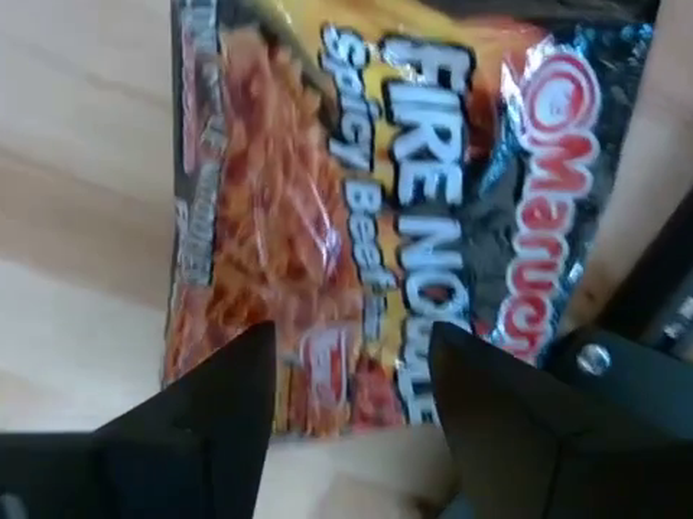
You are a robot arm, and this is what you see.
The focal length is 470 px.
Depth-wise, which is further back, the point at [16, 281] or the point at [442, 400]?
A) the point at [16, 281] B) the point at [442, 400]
A

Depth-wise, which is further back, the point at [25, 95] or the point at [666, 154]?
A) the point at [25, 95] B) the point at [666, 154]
B

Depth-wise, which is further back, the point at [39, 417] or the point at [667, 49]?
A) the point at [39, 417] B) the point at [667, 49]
A

